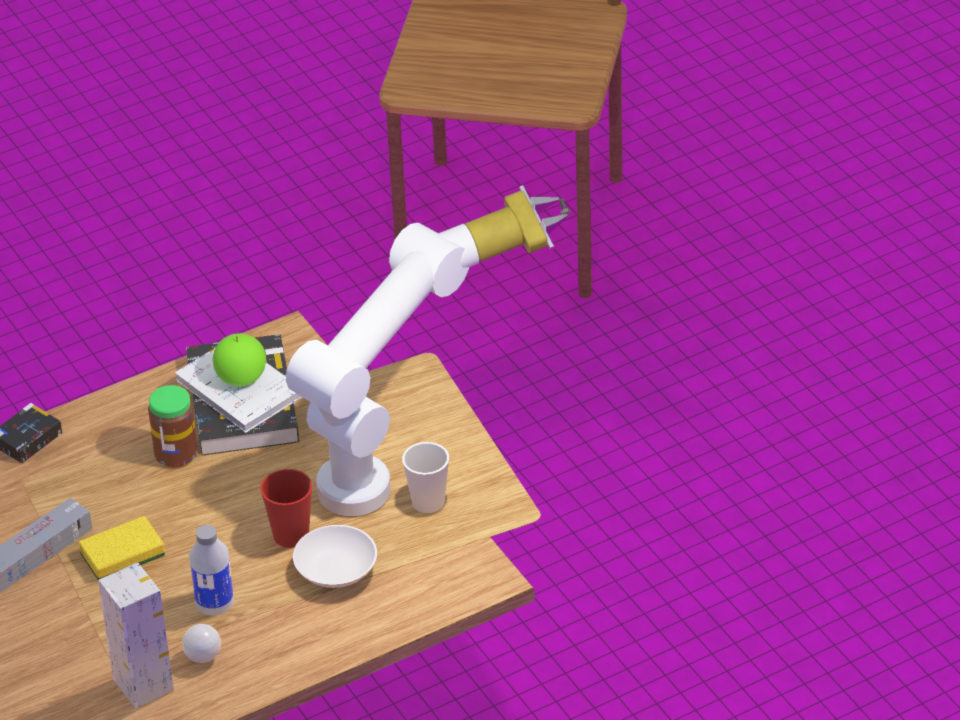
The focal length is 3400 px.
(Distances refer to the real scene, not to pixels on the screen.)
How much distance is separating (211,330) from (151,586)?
2.122 meters

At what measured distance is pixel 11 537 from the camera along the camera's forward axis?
5.200 meters

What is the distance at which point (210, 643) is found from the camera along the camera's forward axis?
495.6 centimetres

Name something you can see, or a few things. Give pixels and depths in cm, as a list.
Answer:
- cup (426, 475): 514.0 cm
- bottle (211, 573): 500.1 cm

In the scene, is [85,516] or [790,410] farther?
[790,410]

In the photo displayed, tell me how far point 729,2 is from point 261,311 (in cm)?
144.0

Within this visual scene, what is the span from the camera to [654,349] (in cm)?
681.5

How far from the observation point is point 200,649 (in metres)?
4.953

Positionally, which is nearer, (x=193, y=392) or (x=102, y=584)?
(x=102, y=584)

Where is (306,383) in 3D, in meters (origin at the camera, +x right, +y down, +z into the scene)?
(-0.256, 0.035, 5.026)

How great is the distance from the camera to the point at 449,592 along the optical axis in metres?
5.080

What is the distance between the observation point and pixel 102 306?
6.971m

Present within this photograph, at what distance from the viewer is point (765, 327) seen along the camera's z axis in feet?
22.485

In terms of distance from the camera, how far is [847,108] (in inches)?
290.56

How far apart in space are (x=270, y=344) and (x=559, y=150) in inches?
77.10

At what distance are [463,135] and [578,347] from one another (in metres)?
0.738

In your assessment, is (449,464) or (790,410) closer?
(449,464)

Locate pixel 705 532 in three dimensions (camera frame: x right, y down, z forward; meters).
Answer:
(0.426, 0.326, 6.423)
